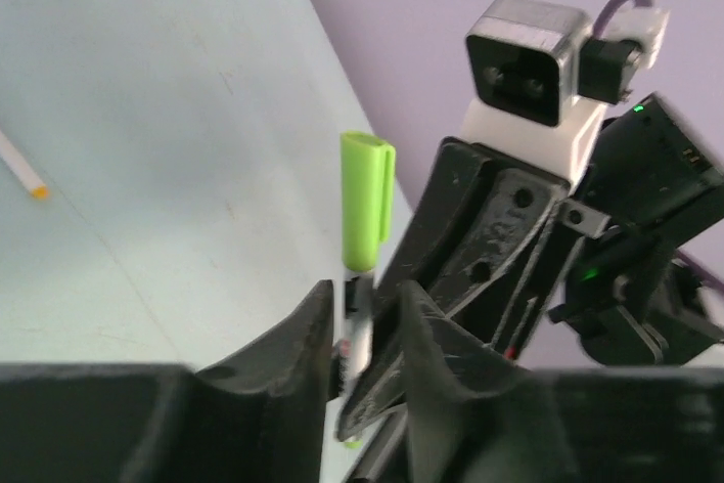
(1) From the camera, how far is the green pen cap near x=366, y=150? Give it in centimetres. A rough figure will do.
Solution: 12 cm, roughly.
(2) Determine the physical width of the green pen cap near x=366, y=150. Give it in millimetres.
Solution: 15 mm
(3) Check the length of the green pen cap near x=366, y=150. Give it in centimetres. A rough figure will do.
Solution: Estimated 4 cm.
